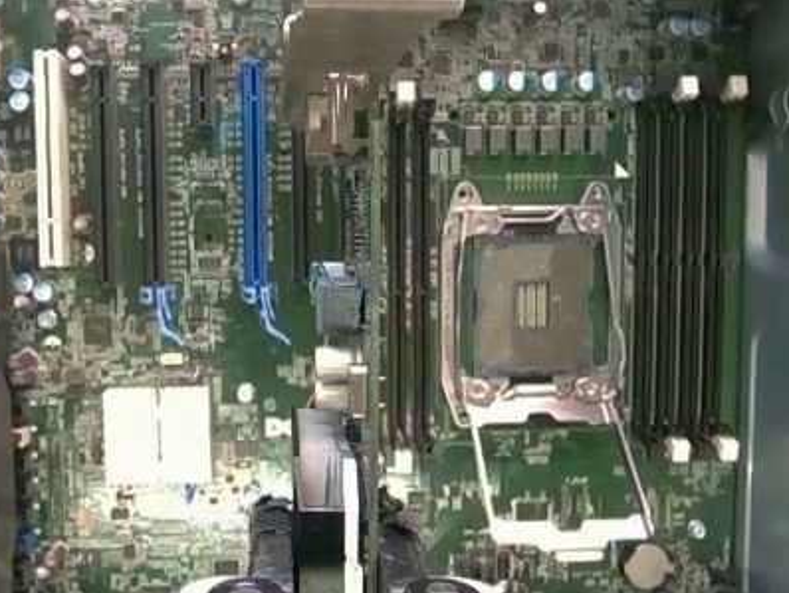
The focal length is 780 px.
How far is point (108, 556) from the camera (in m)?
0.333
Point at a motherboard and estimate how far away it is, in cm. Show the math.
Location: (536, 207)
Edges: (15, 261), (738, 259)
Span in pixels = sqrt((738 - 15)^2 + (261 - 259)^2) = 723 px
Real span ≈ 30.3 cm
Depth = focal length * real span / span in pixels = 780 * 30.3 / 723 = 32.7 cm
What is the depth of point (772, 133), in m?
0.313
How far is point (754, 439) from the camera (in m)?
0.324
